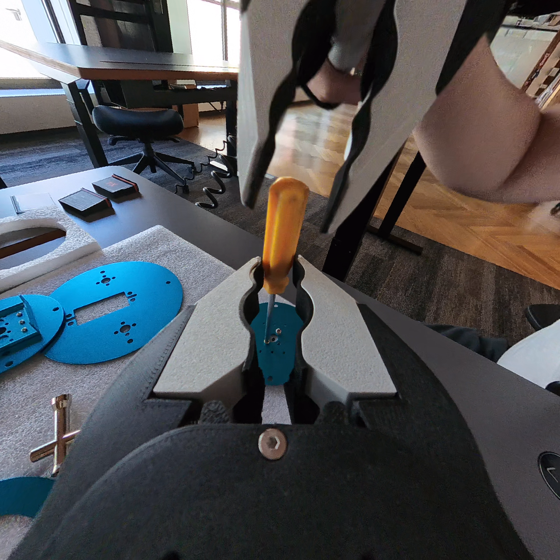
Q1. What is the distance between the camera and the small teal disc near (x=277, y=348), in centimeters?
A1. 20

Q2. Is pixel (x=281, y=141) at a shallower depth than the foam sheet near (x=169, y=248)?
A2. No.

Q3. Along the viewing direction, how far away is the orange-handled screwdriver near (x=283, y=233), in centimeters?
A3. 11

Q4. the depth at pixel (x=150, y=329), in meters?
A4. 0.21

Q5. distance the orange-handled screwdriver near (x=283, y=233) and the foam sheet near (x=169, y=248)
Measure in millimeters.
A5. 228

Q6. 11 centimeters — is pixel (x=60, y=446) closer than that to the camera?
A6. No.

